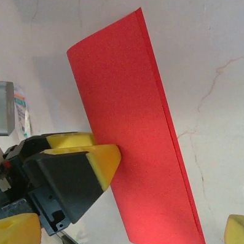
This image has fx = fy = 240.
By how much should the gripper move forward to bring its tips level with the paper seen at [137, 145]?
13.0 cm
